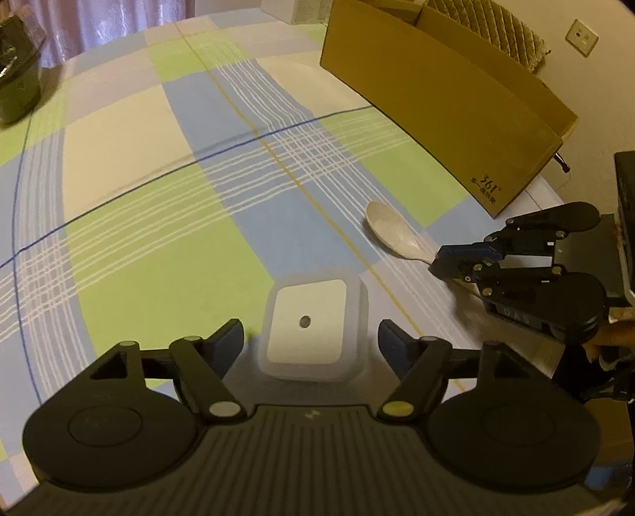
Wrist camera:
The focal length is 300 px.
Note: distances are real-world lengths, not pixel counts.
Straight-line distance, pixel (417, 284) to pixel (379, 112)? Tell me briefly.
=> My estimate is 24.1 cm.
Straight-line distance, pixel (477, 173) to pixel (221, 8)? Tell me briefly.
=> My estimate is 114.0 cm.
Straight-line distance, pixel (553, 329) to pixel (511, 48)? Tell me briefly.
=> My estimate is 86.3 cm.
